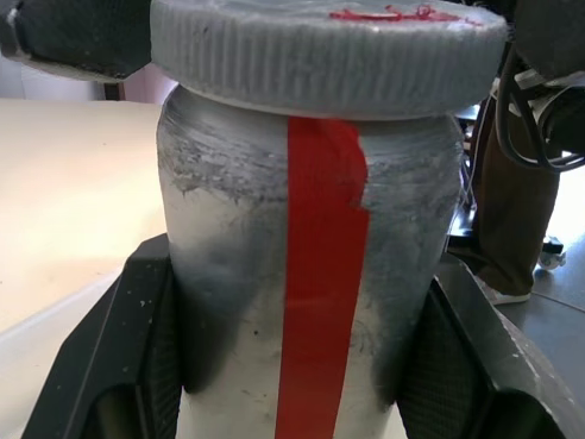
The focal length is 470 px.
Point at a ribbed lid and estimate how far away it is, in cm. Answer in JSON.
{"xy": [295, 48], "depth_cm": 5.2}
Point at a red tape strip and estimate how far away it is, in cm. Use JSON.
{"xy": [327, 226], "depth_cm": 5.8}
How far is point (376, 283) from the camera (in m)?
0.063
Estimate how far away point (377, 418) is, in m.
0.080
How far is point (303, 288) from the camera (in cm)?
6.2
